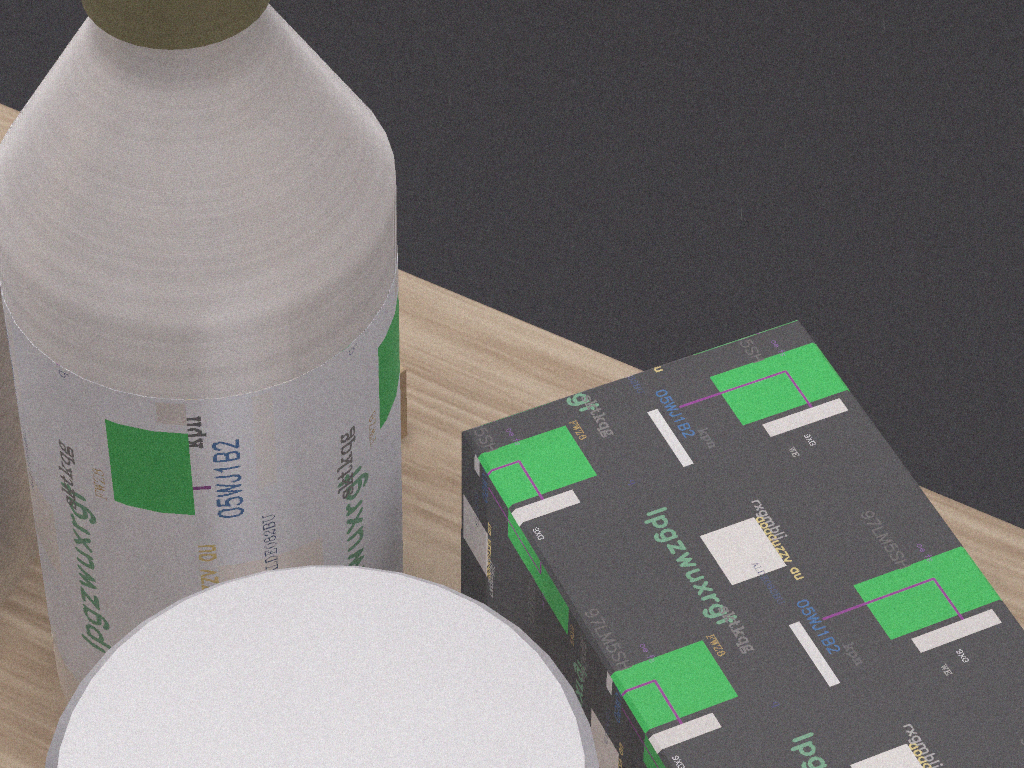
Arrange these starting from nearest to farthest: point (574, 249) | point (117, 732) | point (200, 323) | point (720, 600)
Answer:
point (117, 732) < point (200, 323) < point (720, 600) < point (574, 249)

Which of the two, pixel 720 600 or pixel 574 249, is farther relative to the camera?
pixel 574 249

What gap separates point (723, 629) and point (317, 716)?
0.13 m

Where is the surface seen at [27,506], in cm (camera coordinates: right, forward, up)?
(-9.4, 61.2, -2.4)

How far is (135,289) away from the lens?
19.51 inches

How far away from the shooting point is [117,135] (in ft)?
1.61

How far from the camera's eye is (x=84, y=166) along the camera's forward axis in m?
0.49

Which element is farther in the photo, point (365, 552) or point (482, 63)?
point (482, 63)

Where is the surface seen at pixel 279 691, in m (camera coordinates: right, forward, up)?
(-0.032, 0.429, -0.042)

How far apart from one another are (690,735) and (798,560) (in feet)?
0.14

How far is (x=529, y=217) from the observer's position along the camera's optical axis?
5.233ft

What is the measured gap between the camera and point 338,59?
167.5cm

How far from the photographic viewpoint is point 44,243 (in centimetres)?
50.1

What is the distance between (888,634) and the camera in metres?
0.54

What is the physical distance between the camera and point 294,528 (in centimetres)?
53.9

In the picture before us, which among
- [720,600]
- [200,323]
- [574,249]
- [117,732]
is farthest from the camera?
[574,249]

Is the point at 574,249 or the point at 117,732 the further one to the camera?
the point at 574,249

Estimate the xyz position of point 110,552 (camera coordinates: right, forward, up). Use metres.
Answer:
(-0.069, 0.543, -0.029)

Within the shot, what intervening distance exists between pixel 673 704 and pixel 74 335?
116 mm

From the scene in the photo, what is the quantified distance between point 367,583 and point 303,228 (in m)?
0.08

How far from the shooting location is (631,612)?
1.763 feet

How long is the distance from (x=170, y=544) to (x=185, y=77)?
0.09 m

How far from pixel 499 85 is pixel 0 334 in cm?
110.1
